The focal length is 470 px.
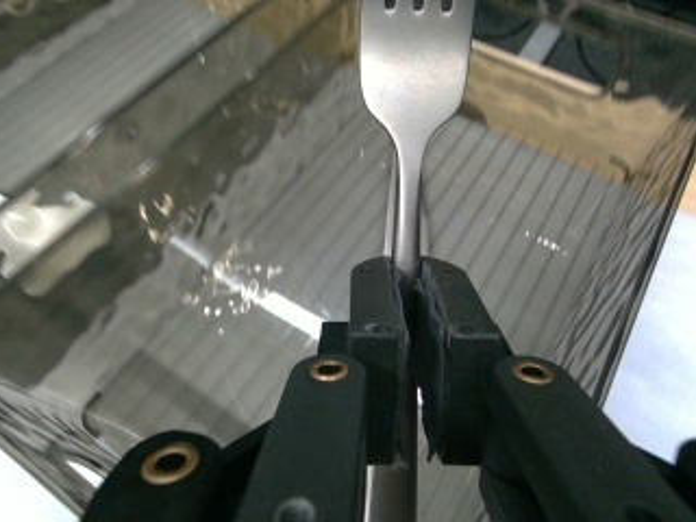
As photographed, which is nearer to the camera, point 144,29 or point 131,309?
point 131,309

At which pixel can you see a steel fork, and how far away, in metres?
(409, 120), 0.090 metres

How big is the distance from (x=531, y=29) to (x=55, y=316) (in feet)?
0.818

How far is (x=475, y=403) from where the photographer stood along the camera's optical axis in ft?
0.232

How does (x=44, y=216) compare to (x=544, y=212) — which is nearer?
(x=44, y=216)

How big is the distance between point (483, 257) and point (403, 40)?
0.151m

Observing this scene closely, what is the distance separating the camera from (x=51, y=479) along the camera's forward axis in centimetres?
11.0

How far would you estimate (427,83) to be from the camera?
3.54 inches

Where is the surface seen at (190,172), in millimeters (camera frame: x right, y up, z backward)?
(-58, 32, -175)

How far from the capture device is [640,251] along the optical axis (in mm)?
153

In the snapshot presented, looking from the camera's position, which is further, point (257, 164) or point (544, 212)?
point (544, 212)

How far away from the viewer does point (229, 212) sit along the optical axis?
0.210 metres

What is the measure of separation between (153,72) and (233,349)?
0.189 m

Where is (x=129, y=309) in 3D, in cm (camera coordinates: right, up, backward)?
(-9.0, -2.0, -19.7)

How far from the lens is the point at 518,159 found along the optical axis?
25.6 cm

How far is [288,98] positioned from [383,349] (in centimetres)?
16.1

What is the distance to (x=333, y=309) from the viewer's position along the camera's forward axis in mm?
209

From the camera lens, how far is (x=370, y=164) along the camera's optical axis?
251 mm
